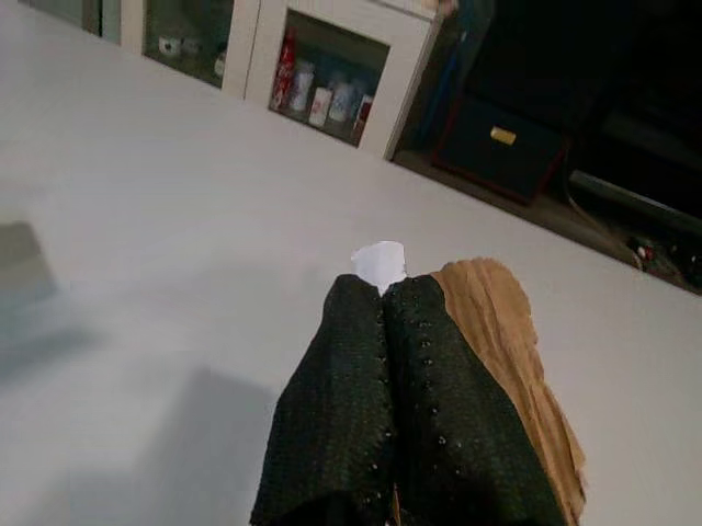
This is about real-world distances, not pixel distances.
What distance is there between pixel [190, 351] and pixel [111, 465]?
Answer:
6.1 centimeters
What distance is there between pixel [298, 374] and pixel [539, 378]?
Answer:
8.3 centimeters
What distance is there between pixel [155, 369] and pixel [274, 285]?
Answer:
9.1 centimeters
